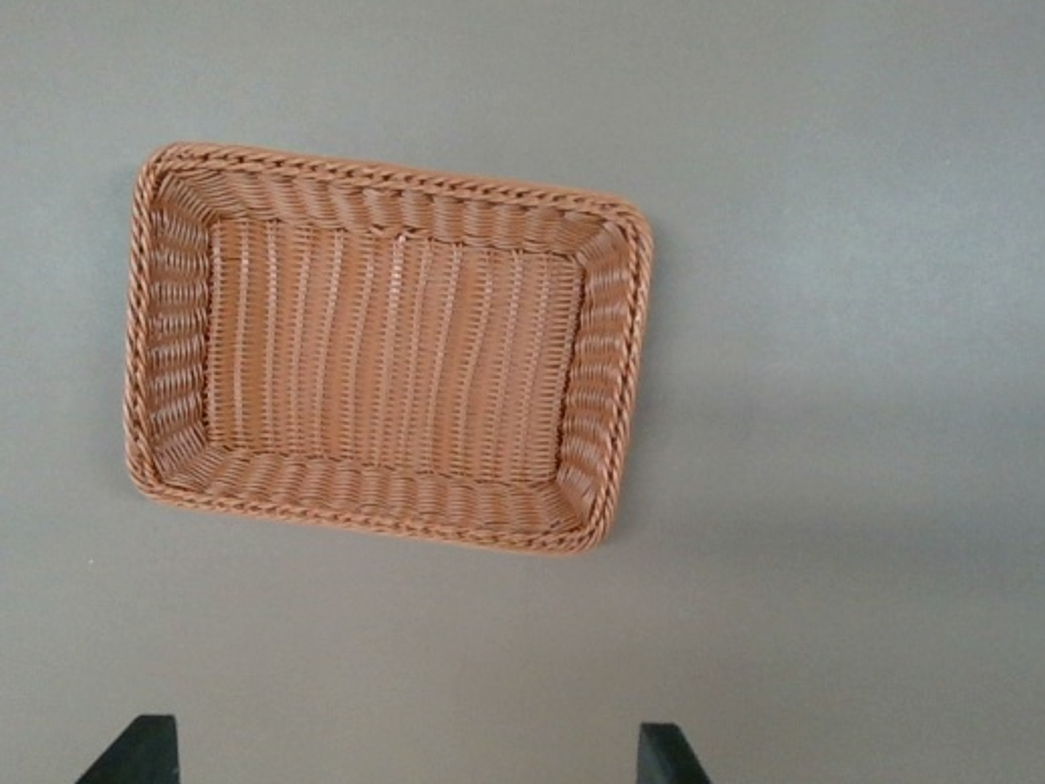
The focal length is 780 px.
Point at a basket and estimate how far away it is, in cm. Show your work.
Pixel: (386, 349)
Edges: (129, 316), (633, 381)
Size in pixels = √((633 - 129)² + (381 - 316)²) = 508 px
True size ≈ 34.4 cm
Distance from the camera = focal length × true size / size in pixels = 780 × 34.4 / 508 = 52.8 cm
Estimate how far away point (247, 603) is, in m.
0.627
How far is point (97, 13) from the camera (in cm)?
54.6
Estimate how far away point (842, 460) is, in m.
0.598
